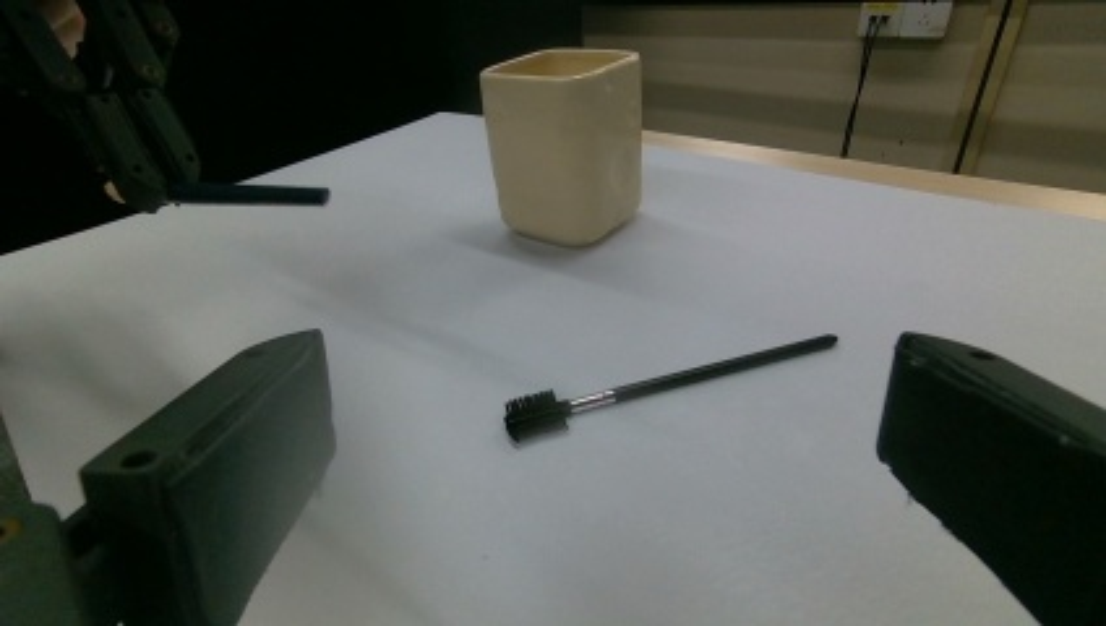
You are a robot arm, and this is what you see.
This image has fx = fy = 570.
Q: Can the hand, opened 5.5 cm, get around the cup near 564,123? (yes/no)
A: no
